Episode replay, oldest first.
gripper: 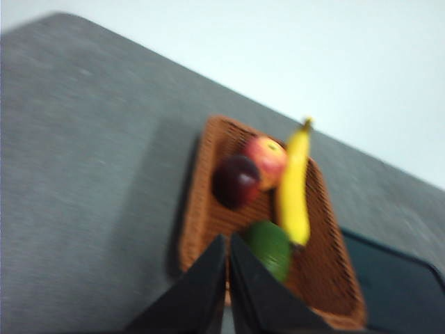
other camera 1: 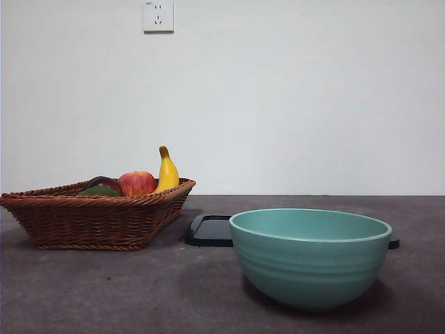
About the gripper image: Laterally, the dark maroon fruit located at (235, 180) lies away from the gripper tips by 8 millimeters right.
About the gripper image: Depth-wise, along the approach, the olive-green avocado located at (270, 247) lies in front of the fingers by 162 millimeters.
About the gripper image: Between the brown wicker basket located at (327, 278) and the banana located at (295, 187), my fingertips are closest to the brown wicker basket.
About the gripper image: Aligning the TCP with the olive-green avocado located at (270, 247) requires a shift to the right.
